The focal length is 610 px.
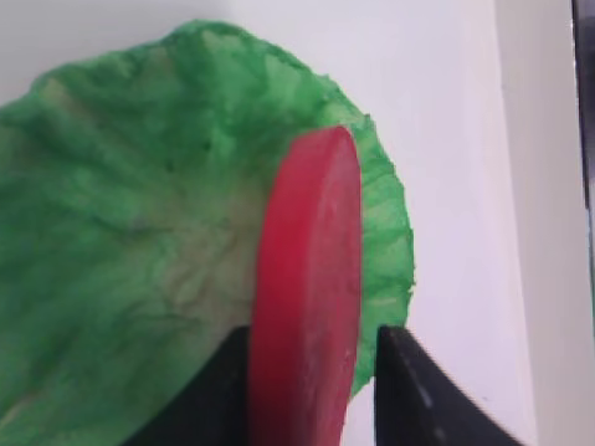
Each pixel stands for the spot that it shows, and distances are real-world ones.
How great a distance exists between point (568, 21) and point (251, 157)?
0.364ft

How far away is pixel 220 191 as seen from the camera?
147mm

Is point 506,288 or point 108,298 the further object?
point 506,288

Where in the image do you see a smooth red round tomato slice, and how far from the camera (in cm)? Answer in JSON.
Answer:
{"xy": [302, 338], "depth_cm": 8.9}

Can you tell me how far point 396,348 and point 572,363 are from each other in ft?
0.488

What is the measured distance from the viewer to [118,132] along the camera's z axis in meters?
0.134

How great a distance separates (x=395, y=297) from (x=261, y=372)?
0.295 feet

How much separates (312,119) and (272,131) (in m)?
0.011

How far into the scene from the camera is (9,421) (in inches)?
5.31

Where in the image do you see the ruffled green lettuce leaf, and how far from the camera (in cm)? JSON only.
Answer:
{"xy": [106, 275], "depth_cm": 13.9}

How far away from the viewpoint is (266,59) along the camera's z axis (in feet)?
0.479

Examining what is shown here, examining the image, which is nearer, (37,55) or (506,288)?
(37,55)

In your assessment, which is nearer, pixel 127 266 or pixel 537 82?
pixel 127 266

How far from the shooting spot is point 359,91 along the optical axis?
17.8cm

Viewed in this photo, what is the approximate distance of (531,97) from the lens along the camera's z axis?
0.198 metres

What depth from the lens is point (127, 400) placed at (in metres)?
0.147

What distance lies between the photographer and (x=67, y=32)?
14.3cm

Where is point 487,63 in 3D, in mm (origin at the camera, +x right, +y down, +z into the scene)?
(62, -52, 196)

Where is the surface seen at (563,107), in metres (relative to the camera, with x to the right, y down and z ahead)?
(0.086, -0.037, 0.194)
